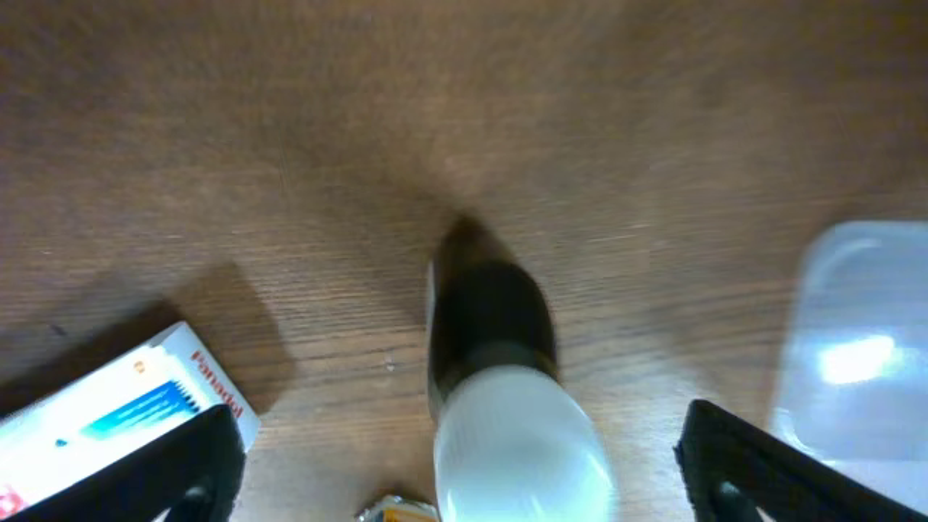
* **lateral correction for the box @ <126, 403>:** Left
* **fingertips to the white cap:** 0.9 in
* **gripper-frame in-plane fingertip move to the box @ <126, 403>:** Left: 4.4 in, then down: 1.5 in
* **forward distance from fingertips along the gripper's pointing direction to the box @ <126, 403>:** 1.9 in
